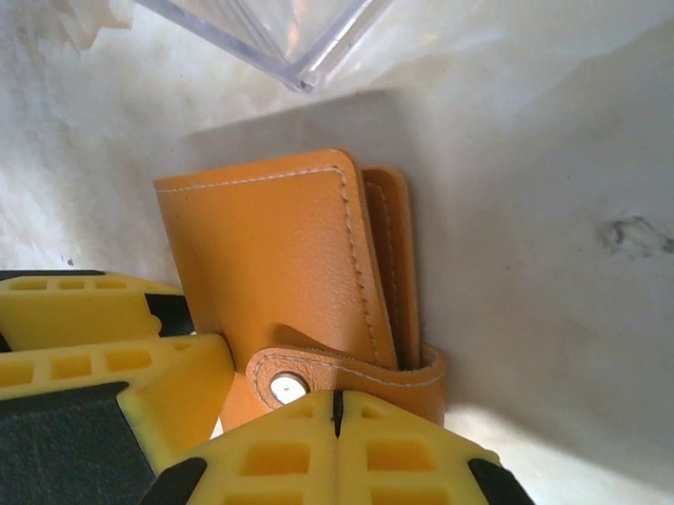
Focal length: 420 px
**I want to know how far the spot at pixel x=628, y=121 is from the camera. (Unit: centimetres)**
About 6.2 centimetres

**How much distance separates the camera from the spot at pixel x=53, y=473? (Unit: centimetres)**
About 8.0 centimetres

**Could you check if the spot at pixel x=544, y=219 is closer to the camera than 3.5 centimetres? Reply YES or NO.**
NO

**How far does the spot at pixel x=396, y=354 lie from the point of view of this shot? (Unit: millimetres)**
About 93 millimetres

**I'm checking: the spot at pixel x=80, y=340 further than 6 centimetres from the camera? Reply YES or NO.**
YES

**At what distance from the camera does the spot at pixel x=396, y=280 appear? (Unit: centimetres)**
About 8.7 centimetres

